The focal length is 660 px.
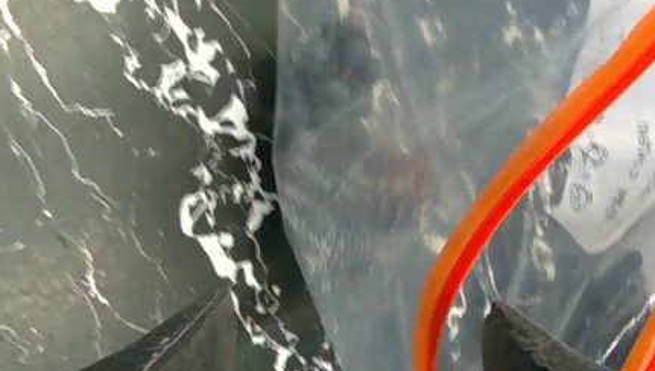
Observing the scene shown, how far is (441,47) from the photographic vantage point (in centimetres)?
43.4

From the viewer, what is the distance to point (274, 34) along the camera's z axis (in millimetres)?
355

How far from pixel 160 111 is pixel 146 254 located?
0.223 ft

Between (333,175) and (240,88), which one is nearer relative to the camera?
(240,88)

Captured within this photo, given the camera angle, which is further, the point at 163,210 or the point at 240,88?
the point at 240,88

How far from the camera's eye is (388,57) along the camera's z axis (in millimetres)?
406

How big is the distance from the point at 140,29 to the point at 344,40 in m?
0.12

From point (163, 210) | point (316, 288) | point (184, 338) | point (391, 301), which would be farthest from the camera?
point (391, 301)

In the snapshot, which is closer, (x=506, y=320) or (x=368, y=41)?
(x=506, y=320)

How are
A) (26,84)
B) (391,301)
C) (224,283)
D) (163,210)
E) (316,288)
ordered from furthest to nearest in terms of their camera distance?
(391,301), (316,288), (224,283), (163,210), (26,84)

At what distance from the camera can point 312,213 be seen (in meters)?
0.38

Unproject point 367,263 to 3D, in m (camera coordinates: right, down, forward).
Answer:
(0.025, 0.049, 0.403)

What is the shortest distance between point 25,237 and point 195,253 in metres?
0.08

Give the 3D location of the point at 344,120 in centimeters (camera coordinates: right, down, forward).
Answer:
(1.0, -3.7, 38.7)

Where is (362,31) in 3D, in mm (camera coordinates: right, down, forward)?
(21, -90, 392)

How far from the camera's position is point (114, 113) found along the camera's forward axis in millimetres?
304

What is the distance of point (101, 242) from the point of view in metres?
0.30

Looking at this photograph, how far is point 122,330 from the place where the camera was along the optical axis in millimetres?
309

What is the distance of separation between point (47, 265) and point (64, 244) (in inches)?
0.45

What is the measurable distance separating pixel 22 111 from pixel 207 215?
97 mm

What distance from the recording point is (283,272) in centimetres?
36.5

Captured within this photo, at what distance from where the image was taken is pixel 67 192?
293 mm

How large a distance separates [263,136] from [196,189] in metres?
0.05
